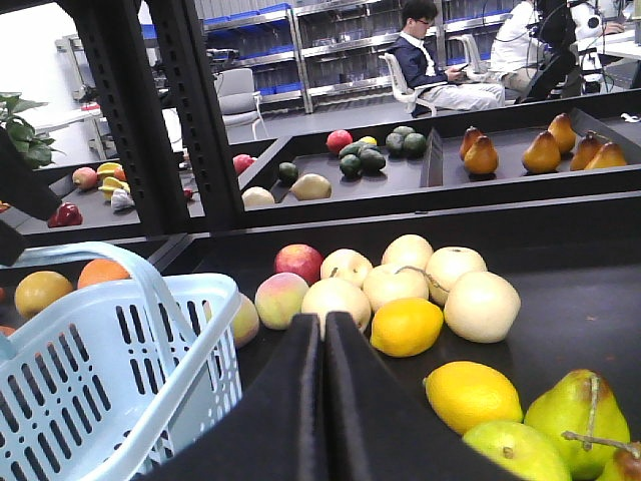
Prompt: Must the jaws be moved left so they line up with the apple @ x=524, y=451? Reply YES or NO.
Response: NO

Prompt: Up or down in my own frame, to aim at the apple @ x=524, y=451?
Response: Head down to aim at the apple @ x=524, y=451.

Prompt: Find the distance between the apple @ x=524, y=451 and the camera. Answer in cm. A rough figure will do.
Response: The apple @ x=524, y=451 sits about 35 centimeters away.

